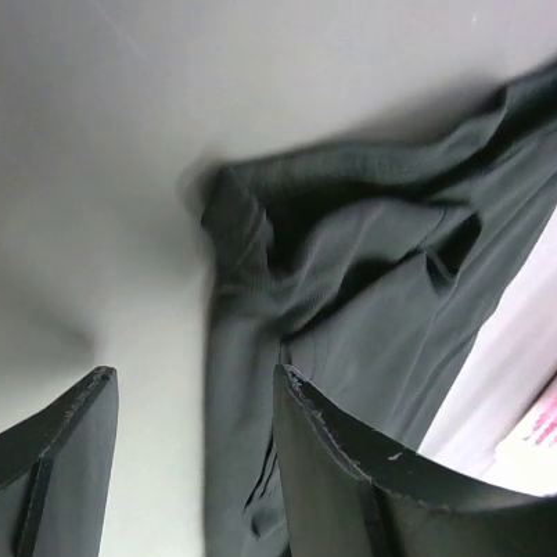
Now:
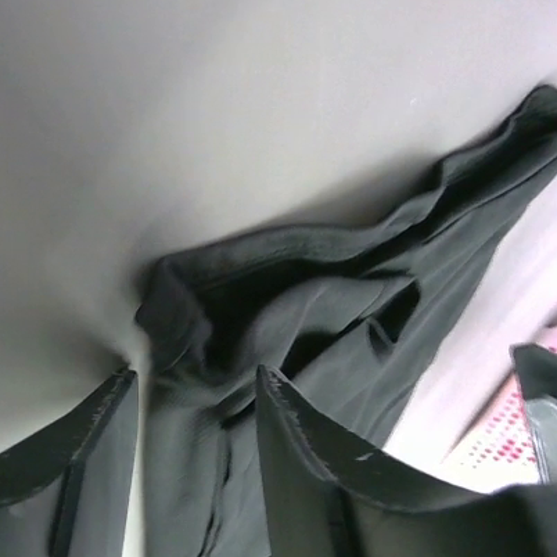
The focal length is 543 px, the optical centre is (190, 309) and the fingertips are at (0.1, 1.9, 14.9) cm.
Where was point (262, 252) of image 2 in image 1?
[321, 169]
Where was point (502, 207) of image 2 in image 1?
out of view
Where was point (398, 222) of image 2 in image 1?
[459, 145]
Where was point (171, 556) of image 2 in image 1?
[230, 482]
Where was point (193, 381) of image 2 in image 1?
[256, 288]
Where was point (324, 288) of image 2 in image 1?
[382, 210]
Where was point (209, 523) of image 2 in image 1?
[268, 448]
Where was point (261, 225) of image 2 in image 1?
[321, 139]
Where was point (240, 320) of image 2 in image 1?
[300, 232]
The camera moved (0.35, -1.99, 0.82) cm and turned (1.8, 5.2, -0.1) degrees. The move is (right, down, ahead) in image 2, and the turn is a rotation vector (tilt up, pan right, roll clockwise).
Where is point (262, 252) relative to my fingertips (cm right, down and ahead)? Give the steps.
In image 1: (321, 169)
Lens distortion: small
Without the rotation = (321, 169) rotated by (-1.8, -5.2, 0.1) degrees = (269, 190)
Parallax in y = 190 - 252 = -62 px
Pixels from centre = 190 - 309 = -119 px
Depth = (focal length * move down - pixels from centre * move ahead) / parallax = (543 * (-1.99) - (-119) * 0.82) / (-62) = (-1080.57 - (-97.58)) / (-62) = -982.99 / (-62) = 15.9 cm
Right of the camera = (x - centre x) * depth / focal length = (262 - 190) * 15.9 / 543 = 2.1 cm
Down from the camera = (y - centre y) * depth / focal length = (252 - 309) * 15.9 / 543 = -1.7 cm
Offset = (right, down, depth) - fingertips = (2.1, -1.7, 15.9) - (0.1, 1.9, 14.9) = (2.0, -3.6, 1.0) cm
Is that point where the fingertips would close? no
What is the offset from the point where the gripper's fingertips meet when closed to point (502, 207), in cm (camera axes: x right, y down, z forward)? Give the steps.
In image 1: out of view, so can't triangulate
Depth by eye ≈ 22.3 cm
Right of the camera ≈ 13.0 cm
Down from the camera ≈ -4.3 cm
Offset = (right, down, depth) - fingertips = (13.0, -4.3, 22.3) - (0.1, 1.9, 14.9) = (12.9, -6.2, 7.4) cm
Is that point where the fingertips would close? no
